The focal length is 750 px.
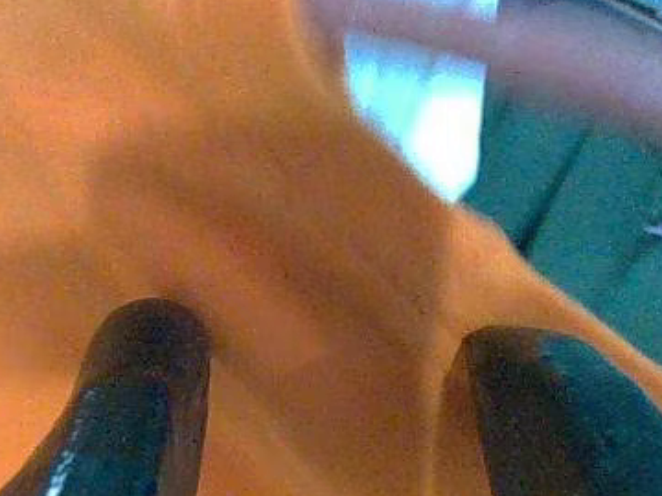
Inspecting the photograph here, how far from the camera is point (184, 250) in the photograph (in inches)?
3.85

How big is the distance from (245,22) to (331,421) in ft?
0.18

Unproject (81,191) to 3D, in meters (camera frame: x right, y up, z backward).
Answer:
(-0.033, 0.007, -0.098)

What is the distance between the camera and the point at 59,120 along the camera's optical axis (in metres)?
0.09

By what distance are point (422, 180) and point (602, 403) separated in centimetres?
3.2

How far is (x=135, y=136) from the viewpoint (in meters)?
0.09

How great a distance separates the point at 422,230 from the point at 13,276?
0.06 metres

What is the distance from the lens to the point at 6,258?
10.2 centimetres

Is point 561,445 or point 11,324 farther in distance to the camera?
point 11,324

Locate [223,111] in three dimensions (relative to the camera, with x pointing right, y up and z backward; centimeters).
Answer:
(-1.3, 1.6, -8.7)

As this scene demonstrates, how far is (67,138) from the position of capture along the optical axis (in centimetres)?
9.5

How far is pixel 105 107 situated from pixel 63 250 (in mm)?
22

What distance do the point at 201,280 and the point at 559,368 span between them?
1.82 inches

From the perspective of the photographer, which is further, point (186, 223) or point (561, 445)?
point (186, 223)

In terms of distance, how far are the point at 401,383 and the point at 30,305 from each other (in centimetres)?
5.4

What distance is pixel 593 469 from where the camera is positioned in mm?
67

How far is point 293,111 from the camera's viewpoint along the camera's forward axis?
0.09m

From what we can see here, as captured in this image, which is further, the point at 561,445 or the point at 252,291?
the point at 252,291

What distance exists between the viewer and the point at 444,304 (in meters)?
0.10

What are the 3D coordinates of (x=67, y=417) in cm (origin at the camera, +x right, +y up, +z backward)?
(-2.5, -1.6, -6.8)

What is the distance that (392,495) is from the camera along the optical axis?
10.5cm
